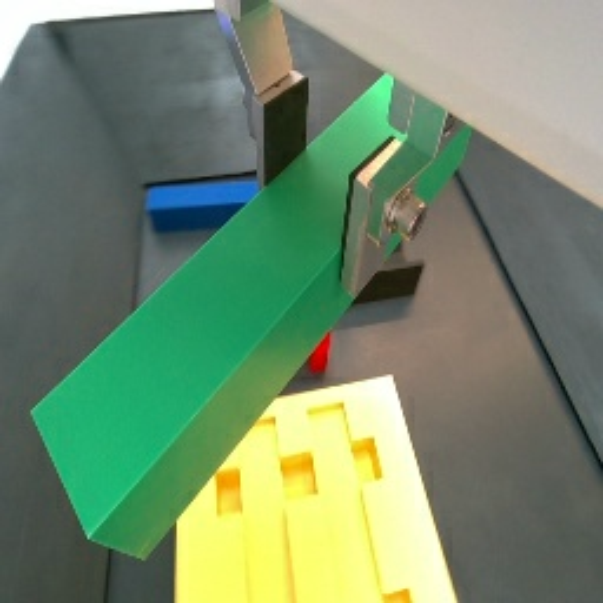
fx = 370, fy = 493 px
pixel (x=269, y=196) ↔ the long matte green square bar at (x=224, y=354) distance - 6.1 centimeters.
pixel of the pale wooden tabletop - Not visible.
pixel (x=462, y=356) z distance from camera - 47.6 centimeters.
